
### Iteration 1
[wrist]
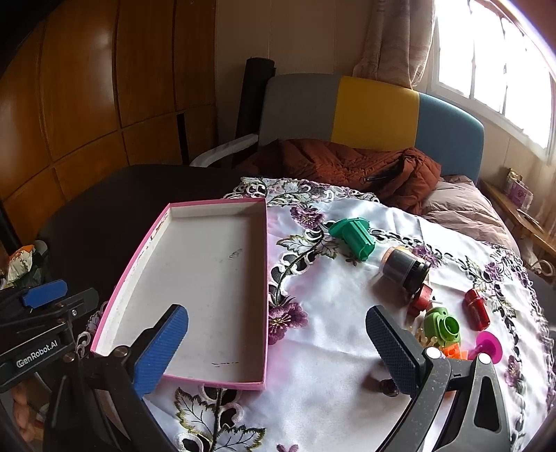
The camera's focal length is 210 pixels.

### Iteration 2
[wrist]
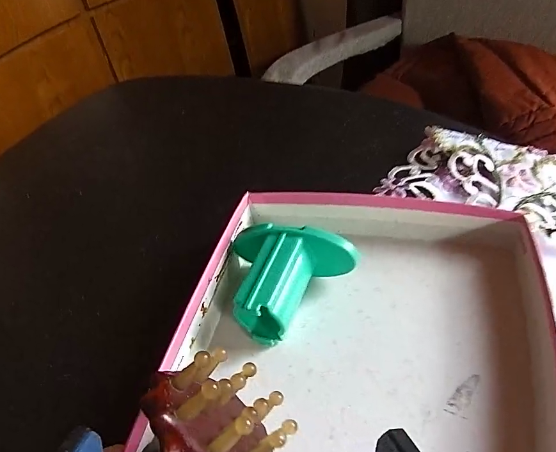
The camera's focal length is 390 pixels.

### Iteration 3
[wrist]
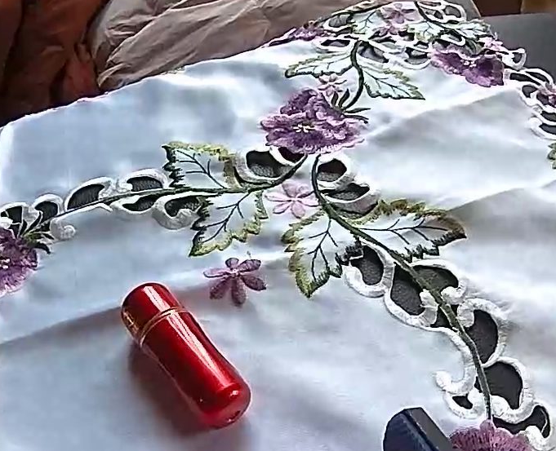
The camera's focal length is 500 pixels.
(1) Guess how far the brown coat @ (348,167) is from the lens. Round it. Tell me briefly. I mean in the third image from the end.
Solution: Looks like 0.68 m.
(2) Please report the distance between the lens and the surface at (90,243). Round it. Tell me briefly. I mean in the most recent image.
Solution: The camera is 0.26 m from the surface at (90,243).
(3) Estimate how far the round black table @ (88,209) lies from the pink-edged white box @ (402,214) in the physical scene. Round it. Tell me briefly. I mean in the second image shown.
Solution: Approximately 0.29 m.
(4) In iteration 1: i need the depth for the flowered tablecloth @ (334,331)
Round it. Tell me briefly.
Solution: It's 0.21 m away.
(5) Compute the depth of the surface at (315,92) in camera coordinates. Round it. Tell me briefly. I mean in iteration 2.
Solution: 0.47 m, roughly.
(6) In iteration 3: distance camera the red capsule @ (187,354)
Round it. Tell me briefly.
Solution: It's 0.19 m away.
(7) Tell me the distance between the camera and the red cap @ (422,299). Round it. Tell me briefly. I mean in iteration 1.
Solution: It's roughly 0.21 m from the lens.
